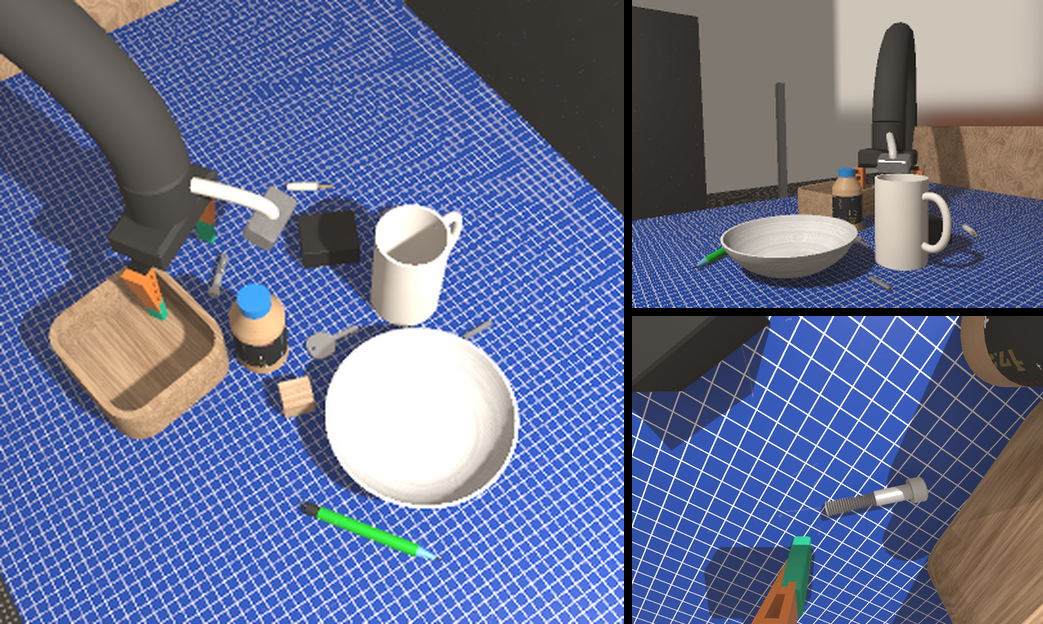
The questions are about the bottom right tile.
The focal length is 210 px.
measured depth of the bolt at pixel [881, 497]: 10.5 centimeters
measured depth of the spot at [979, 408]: 10.0 centimeters
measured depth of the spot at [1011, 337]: 6.6 centimeters
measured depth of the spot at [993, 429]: 10.3 centimeters
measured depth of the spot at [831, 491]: 11.4 centimeters
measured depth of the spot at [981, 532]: 10.1 centimeters
